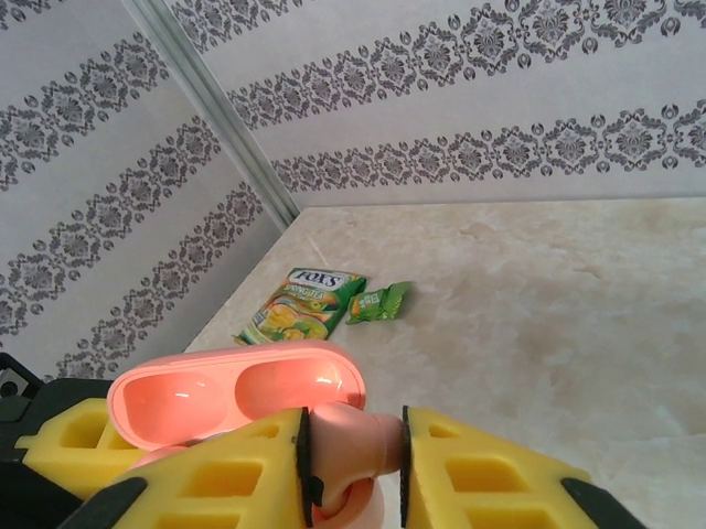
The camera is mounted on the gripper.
From where the picture was taken, pixel (x=339, y=175) is about 70.8 centimetres away.
Between pixel (x=2, y=283) and pixel (x=366, y=428), the nearer to the camera turns out to be pixel (x=366, y=428).
As for pixel (x=278, y=175) and pixel (x=631, y=357), the farther away is pixel (x=278, y=175).
Along the camera's viewing axis, pixel (x=138, y=174) is 64.1 centimetres out.
Relative to the camera, pixel (x=630, y=434) sits at a depth of 31.4 centimetres.
A string stretched from pixel (x=339, y=175) to pixel (x=630, y=434) would measure 53.0 centimetres.
A straight line from pixel (x=631, y=357) to pixel (x=138, y=174) would be 65.5 centimetres long.
